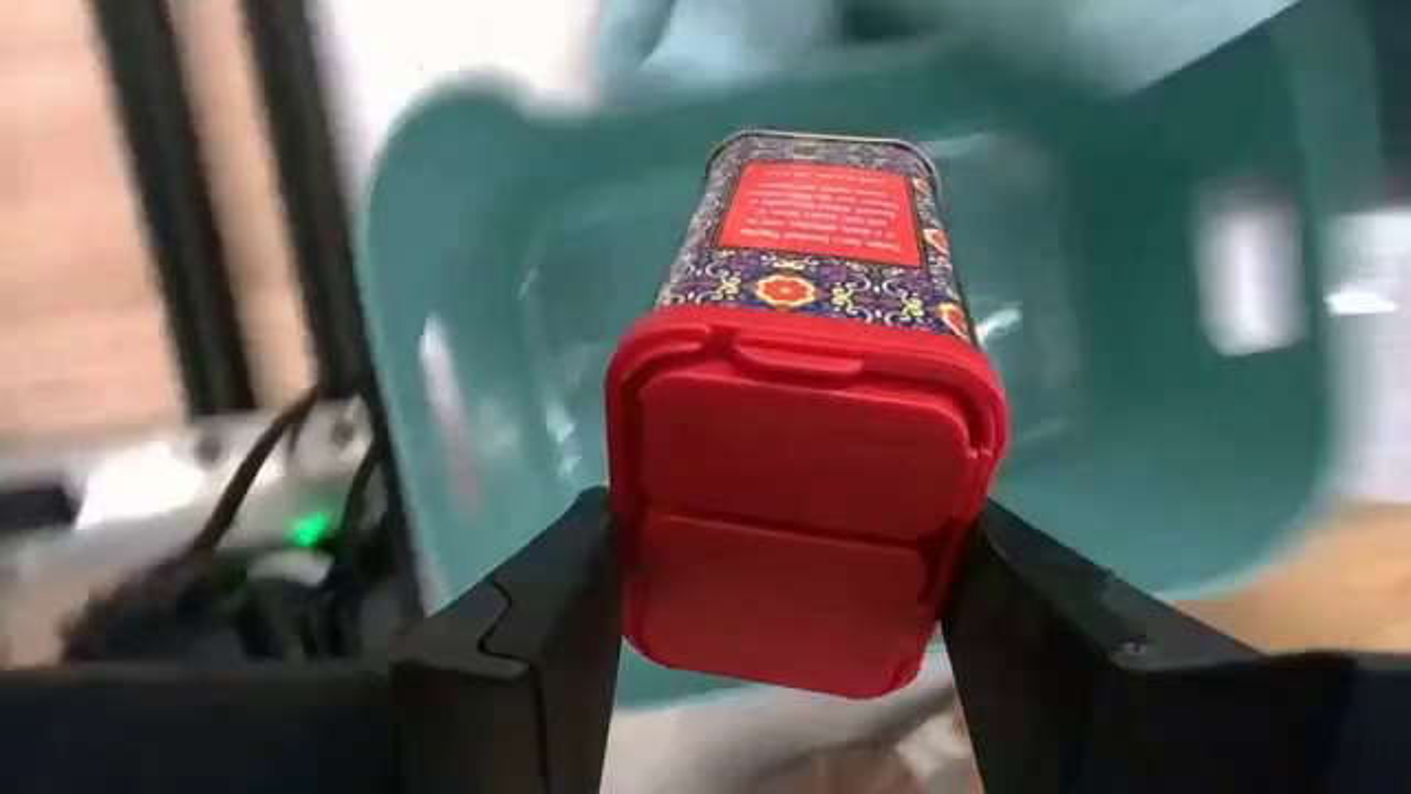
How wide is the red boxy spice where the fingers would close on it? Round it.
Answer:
0.05 m.
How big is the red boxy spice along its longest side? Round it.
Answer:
0.09 m.
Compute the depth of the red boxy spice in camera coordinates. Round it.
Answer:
0.08 m.
